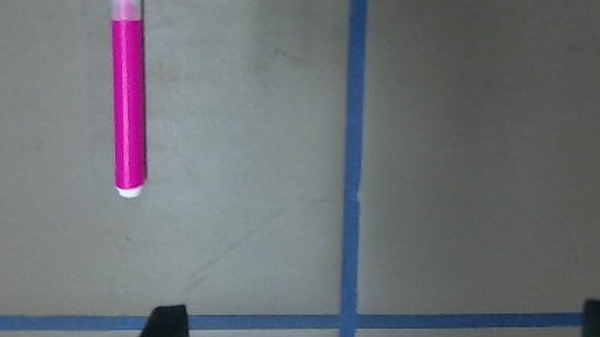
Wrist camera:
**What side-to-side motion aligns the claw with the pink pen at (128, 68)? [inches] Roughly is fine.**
5 inches left

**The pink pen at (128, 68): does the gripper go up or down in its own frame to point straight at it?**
Up

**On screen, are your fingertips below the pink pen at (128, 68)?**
Yes

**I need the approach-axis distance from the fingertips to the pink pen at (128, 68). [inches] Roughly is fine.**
About 8 inches

